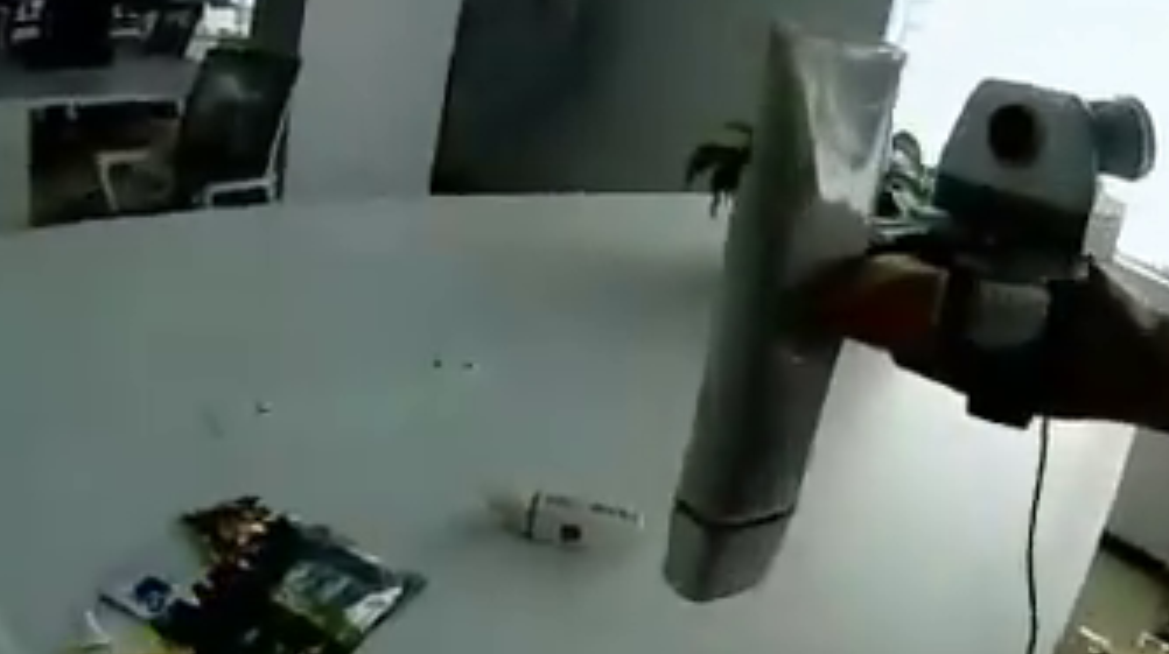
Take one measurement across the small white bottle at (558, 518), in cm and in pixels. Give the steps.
Actual size ≈ 11.0 cm
Opposite edges: (493, 508), (638, 532)
Apparent size = √((638 − 493)² + (532 − 508)²) = 147 px
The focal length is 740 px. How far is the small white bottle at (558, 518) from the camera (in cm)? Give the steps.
Distance from the camera = focal length × actual size ÷ apparent size = 740 × 11.0 ÷ 147 = 55.4 cm
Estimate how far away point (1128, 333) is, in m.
0.280
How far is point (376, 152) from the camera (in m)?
2.948
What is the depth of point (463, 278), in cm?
96.2
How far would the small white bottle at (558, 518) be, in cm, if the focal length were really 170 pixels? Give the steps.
Distance from the camera = focal length × actual size ÷ apparent size = 170 × 11.0 ÷ 147 = 12.7 cm
